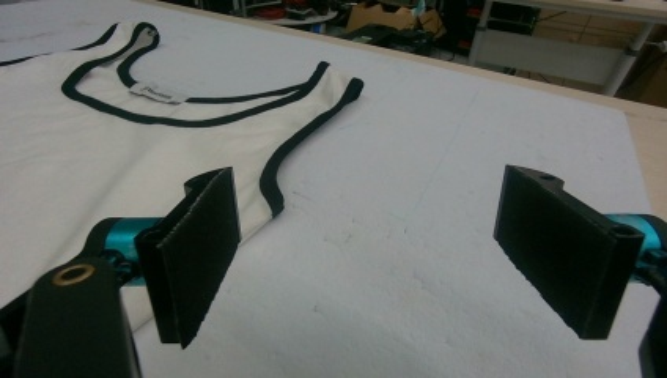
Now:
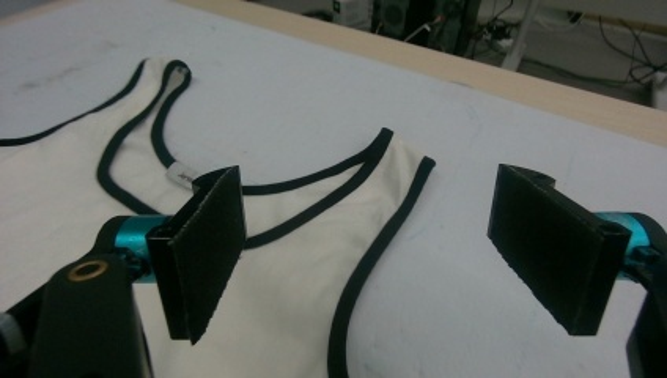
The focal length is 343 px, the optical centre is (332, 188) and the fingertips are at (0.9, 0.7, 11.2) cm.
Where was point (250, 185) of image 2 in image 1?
[205, 97]
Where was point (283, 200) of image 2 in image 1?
[234, 105]
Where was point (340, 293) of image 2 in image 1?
[276, 150]
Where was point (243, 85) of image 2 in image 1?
[205, 48]
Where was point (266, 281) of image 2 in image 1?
[212, 143]
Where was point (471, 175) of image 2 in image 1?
[394, 97]
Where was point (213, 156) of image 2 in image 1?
[173, 84]
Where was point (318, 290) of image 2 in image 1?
[257, 148]
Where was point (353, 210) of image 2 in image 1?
[293, 110]
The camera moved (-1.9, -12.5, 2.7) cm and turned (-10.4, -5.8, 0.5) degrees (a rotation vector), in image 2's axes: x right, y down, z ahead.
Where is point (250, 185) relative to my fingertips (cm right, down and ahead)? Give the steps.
Match in image 1: (205, 97)
Lens distortion: small
With the camera's turn undone = (205, 97) rotated by (10.4, 5.8, -0.5) degrees = (235, 32)
Parallax in y = 32 − 185 = -153 px
Pixels from centre = 32 − 188 = -156 px
Depth = (focal length × move down − pixels from centre × move ahead) ÷ parallax = (343 × (-12.5) − (-156) × 2.7) ÷ (-153) = (-4287.5 − (-421.2)) ÷ (-153) = -3866.3 ÷ (-153) = 25.3 cm
Right of the camera = (x − centre x) × depth ÷ focal length = (250 − 332) × 25.3 ÷ 343 = -6.0 cm
Down from the camera = (y − centre y) × depth ÷ focal length = (185 − 188) × 25.3 ÷ 343 = -0.2 cm
Offset = (right, down, depth) − fingertips = (-6.0, -0.2, 25.3) − (0.9, 0.7, 11.2) = (-6.9, -0.9, 14.1) cm
If I closed now, would that point be between the fingertips? no
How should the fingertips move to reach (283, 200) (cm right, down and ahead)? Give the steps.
Match in image 1: (234, 105)
Lens distortion: small
With the camera's turn undone = (234, 105) rotated by (10.4, 5.8, -0.5) degrees = (265, 39)
Parallax in y = 39 − 200 = -161 px
Pixels from centre = 39 − 188 = -149 px
Depth = (focal length × move down − pixels from centre × move ahead) ÷ parallax = (343 × (-12.5) − (-149) × 2.7) ÷ (-161) = (-4287.5 − (-402.3)) ÷ (-161) = -3885.2 ÷ (-161) = 24.1 cm
Right of the camera = (x − centre x) × depth ÷ focal length = (283 − 332) × 24.1 ÷ 343 = -3.4 cm
Down from the camera = (y − centre y) × depth ÷ focal length = (200 − 188) × 24.1 ÷ 343 = 0.8 cm
Offset = (right, down, depth) − fingertips = (-3.4, 0.8, 24.1) − (0.9, 0.7, 11.2) = (-4.3, 0.1, 12.9) cm
If I closed now, would that point be between the fingertips? no
